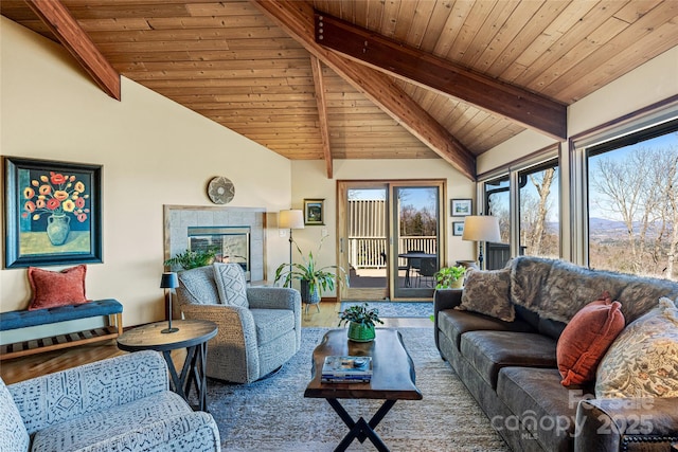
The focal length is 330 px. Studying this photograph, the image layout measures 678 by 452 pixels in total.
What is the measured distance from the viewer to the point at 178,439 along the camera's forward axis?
47.3 inches

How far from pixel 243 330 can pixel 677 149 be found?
324 centimetres

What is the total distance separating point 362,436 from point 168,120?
429 cm

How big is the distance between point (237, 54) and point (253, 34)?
341 mm

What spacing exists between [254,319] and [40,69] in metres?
3.53

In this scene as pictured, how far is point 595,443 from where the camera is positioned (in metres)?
1.14

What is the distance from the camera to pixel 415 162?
5.54 m

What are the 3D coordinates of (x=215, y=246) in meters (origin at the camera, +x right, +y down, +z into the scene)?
(-1.80, 0.29, 4.86)

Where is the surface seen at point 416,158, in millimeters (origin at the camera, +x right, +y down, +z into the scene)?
(1288, -1122, 5520)

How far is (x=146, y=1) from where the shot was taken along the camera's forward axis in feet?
9.93

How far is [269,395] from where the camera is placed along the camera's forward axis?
8.21ft

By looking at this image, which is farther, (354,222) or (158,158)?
(354,222)

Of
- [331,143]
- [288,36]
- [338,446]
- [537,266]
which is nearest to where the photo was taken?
[338,446]

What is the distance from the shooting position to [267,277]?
5336mm

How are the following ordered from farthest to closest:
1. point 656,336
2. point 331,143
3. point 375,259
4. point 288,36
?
1. point 375,259
2. point 331,143
3. point 288,36
4. point 656,336

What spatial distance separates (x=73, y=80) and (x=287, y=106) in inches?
93.6

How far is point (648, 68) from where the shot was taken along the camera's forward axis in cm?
221

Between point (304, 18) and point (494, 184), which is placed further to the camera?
point (494, 184)

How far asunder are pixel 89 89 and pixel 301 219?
3.04 m

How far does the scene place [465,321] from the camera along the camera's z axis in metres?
2.75

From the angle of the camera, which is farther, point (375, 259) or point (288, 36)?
point (375, 259)

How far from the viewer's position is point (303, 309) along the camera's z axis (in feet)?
16.9

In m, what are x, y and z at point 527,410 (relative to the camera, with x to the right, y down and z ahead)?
(0.90, 0.88, 1.60)
